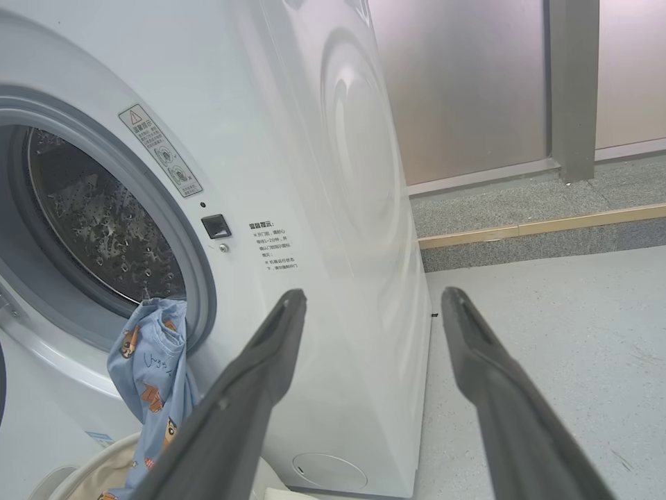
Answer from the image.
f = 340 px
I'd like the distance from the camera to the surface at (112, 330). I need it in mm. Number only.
523
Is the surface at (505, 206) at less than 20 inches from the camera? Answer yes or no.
No
